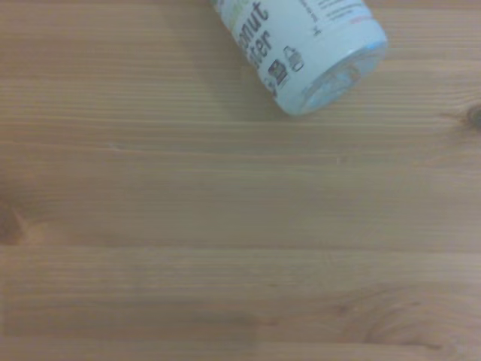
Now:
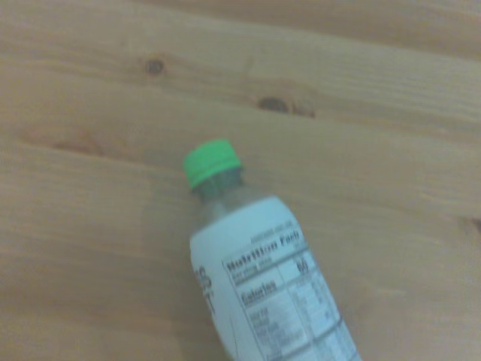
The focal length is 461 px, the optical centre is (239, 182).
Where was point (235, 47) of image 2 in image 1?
out of view
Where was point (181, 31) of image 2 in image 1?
out of view
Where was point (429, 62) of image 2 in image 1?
out of view
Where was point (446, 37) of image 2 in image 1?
out of view
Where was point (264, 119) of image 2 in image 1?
out of view
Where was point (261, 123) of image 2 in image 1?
out of view
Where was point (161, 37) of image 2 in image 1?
out of view
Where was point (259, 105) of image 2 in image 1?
out of view
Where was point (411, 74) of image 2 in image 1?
out of view
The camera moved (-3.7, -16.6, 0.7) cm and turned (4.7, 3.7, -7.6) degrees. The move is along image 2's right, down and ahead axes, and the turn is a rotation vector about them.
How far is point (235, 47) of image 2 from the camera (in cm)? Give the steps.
In image 1: out of view, so can't triangulate
Depth ≈ 27.9 cm
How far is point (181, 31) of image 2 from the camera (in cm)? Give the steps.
In image 1: out of view, so can't triangulate
Depth ≈ 28.0 cm
